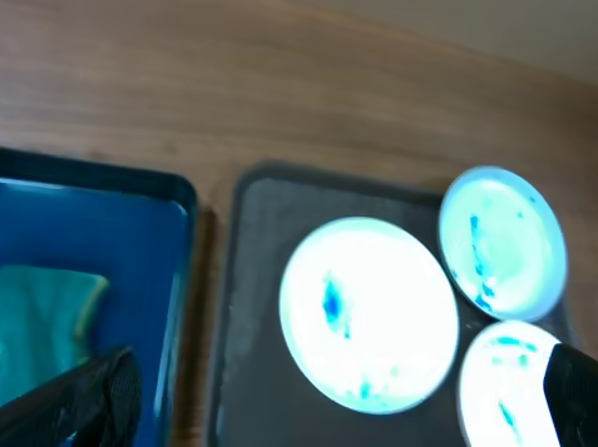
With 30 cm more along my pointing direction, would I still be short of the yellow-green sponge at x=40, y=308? no
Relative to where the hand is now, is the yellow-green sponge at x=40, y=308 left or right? left
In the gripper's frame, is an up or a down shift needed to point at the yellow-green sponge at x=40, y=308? down
